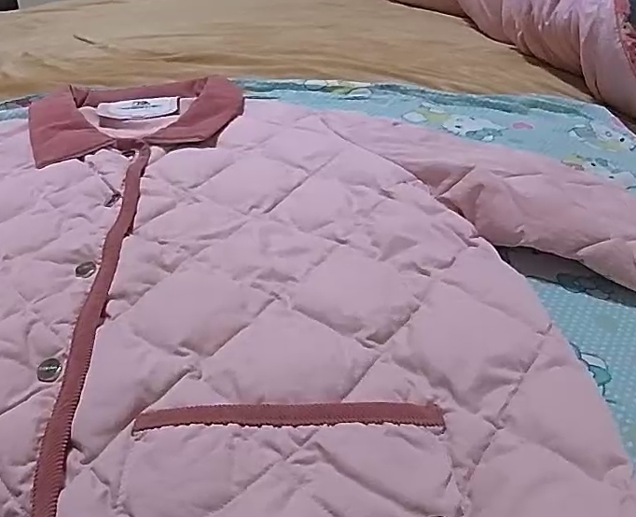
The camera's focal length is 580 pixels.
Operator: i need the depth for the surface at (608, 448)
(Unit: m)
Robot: 0.234 m
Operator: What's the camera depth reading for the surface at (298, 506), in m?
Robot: 0.215 m
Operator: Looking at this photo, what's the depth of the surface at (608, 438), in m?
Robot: 0.241 m
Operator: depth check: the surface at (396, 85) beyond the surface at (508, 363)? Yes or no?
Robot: yes
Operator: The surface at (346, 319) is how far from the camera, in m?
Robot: 0.309 m
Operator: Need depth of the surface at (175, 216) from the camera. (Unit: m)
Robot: 0.409 m
